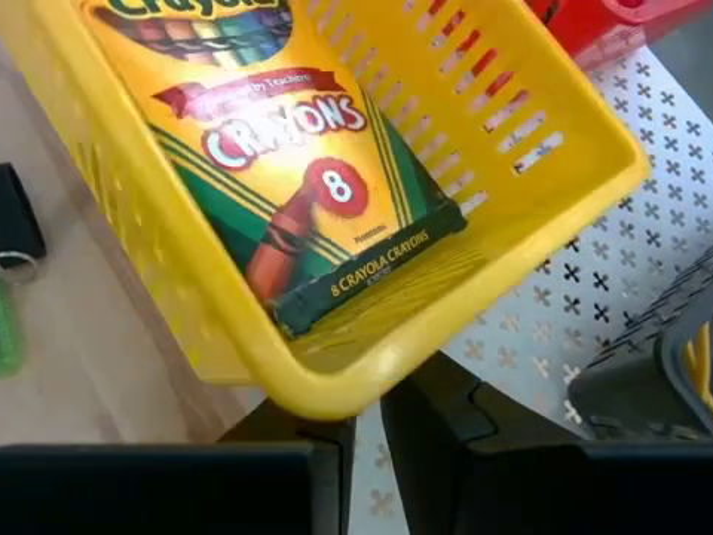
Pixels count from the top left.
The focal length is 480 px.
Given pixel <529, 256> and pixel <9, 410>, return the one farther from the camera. pixel <9, 410>
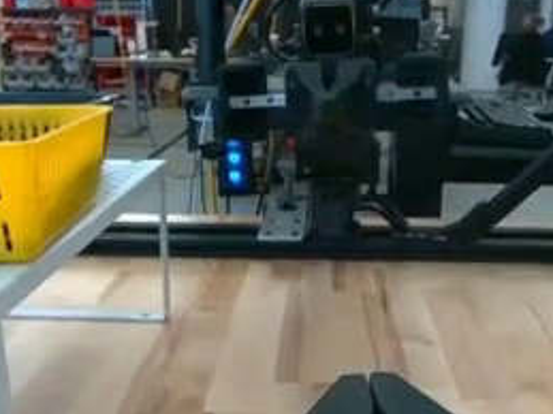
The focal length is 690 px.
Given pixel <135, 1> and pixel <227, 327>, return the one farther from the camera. pixel <135, 1>
